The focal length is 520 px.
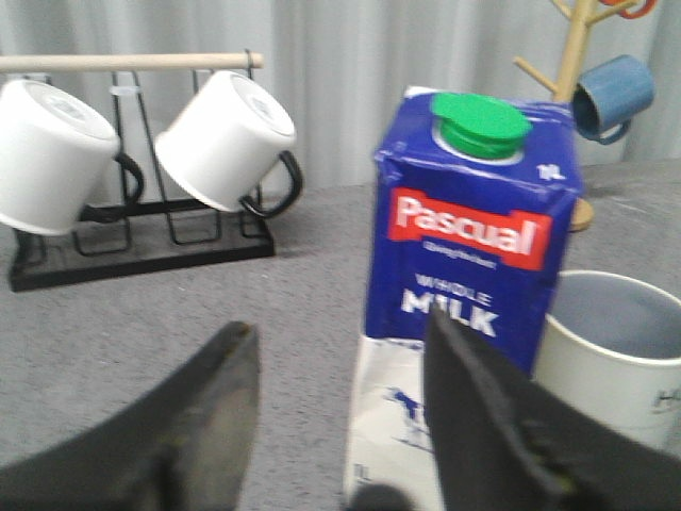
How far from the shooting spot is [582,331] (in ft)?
0.995

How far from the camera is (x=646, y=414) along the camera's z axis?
0.255 metres

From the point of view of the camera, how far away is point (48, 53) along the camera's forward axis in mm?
531

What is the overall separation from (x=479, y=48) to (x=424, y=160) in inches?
21.26

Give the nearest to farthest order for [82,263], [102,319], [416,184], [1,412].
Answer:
[416,184] → [1,412] → [102,319] → [82,263]

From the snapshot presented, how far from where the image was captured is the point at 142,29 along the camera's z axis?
0.549m

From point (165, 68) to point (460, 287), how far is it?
351 mm

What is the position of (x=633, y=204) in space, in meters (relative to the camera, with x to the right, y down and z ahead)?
(0.363, -0.033, 0.654)

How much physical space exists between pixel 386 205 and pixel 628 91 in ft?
1.594

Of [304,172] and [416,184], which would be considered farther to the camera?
[304,172]

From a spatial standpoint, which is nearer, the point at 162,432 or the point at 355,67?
the point at 162,432

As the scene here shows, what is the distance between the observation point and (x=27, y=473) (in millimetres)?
61

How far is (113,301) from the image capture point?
43.6 cm

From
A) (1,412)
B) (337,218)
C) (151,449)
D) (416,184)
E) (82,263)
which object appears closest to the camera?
(151,449)

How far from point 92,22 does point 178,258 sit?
0.269 metres

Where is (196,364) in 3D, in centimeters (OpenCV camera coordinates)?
(-2.5, 2.3, 9.1)

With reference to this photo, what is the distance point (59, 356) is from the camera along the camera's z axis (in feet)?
1.231

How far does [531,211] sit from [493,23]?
54.9cm

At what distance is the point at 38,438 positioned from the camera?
1.018ft

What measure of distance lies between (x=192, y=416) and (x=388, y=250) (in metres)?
0.131

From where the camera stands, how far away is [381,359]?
221 millimetres

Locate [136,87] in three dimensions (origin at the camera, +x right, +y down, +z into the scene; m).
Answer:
(-0.183, -0.129, 0.470)
